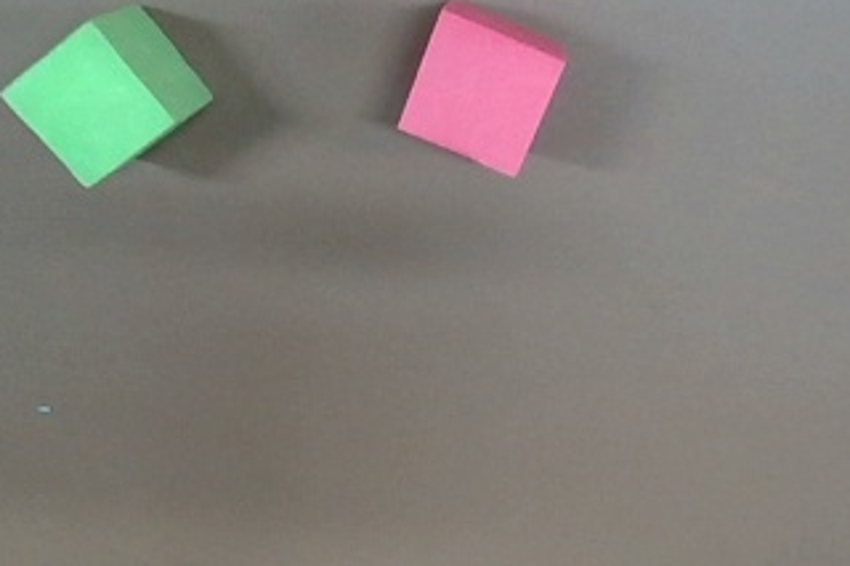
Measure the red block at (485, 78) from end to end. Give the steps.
True size ≈ 6.4 cm
Opposite edges: (454, 152), (509, 22)
Size in the image = sqrt((509 - 454)^2 + (152 - 22)^2) = 141 px
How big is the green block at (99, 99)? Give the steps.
True size ≈ 7.7 cm
Opposite edges: (44, 142), (173, 43)
Size in the image = sqrt((173 - 44)^2 + (142 - 43)^2) = 163 px
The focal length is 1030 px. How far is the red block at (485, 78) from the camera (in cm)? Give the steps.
Depth = focal length * true size / size in the image = 1030 * 6.4 / 141 = 46.8 cm
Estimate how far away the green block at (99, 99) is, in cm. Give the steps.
Depth = focal length * true size / size in the image = 1030 * 7.7 / 163 = 48.7 cm
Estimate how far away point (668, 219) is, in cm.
54.0
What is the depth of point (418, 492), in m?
0.615
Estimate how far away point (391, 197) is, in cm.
54.8
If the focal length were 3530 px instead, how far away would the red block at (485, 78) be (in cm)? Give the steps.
Depth = focal length * true size / size in the image = 3530 * 6.4 / 141 = 160.2 cm
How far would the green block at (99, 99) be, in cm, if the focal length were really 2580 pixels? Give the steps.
Depth = focal length * true size / size in the image = 2580 * 7.7 / 163 = 121.9 cm
